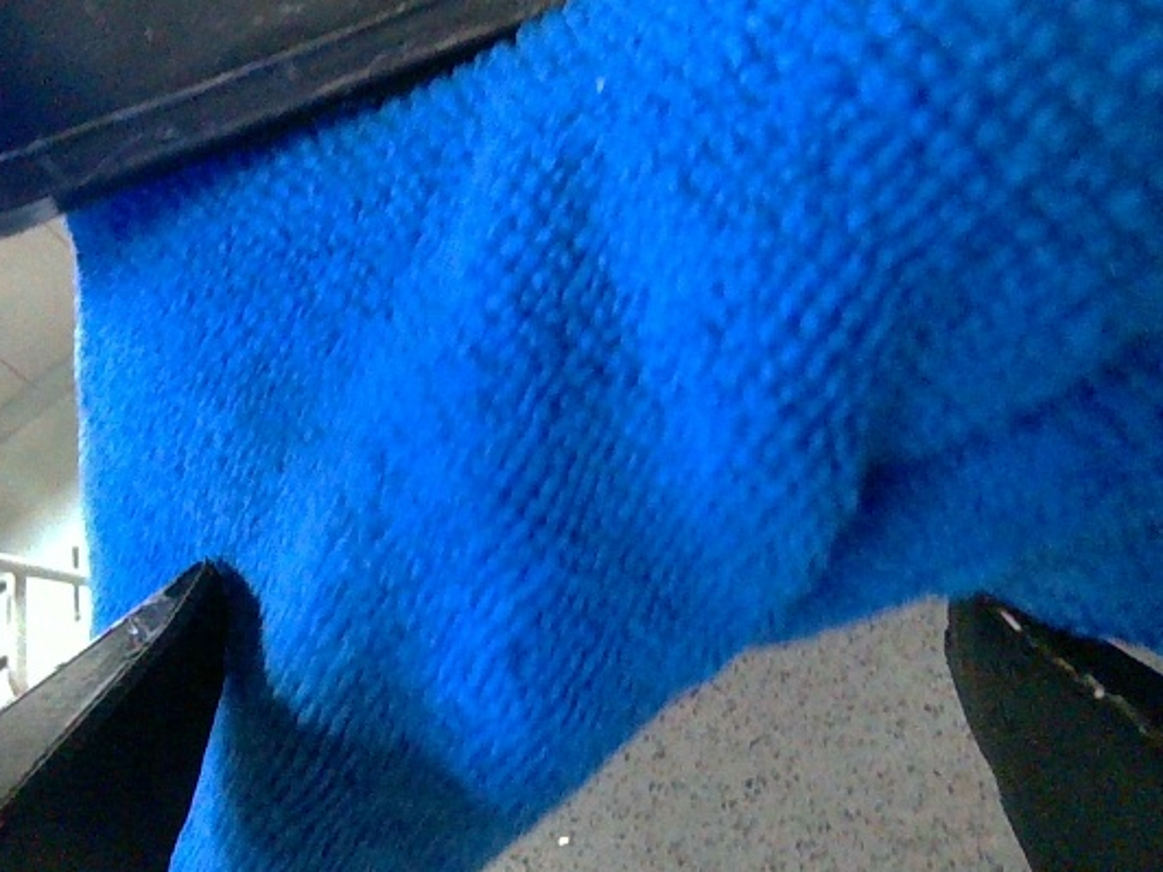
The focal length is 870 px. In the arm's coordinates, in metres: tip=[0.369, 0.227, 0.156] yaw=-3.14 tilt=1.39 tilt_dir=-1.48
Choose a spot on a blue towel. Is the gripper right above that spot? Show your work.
Blue towel: pixel (748, 313)
Where the gripper would land: (567, 590)
Error right in the picture ~ 0.030 m
Error up in the picture ~ -0.015 m (measured parallel to the ground, though from here the point appears above the landing spot)
Picture right, in the arm's axes = (cos(yaw), sin(yaw)) = (cos(-3.14), sin(-3.14)) = (-1.000, -0.002)
Picture up, in the arm's axes = (-sin(yaw), cos(yaw)) = (0.002, -1.000)
Move = error right * picture right + error up * picture up = 0.030 * (-1.000, -0.002) + (-0.015) * (0.002, -1.000) = (-0.030, 0.015) m
Target = tip + move = (0.369, 0.227) + (-0.030, 0.015) = (0.339, 0.242) m
Length of the move = sqrt((-0.030)**2 + 0.015**2) = 0.034 m
Lined up (within 0.02 m)? 0.034 >= 0.02, so no
